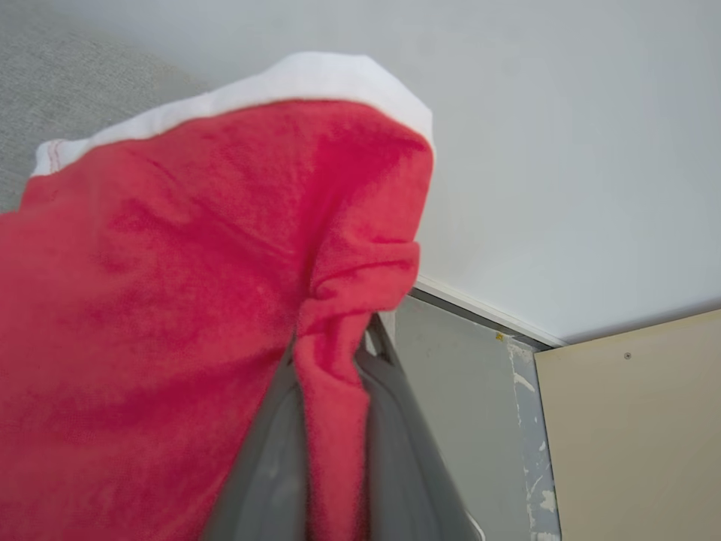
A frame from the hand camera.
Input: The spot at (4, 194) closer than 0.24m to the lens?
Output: yes
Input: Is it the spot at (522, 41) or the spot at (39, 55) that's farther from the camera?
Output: spot at (522, 41)
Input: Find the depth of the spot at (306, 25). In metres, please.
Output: 0.341
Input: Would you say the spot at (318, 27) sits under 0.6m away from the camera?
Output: yes
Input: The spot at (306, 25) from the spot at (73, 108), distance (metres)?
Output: 0.238
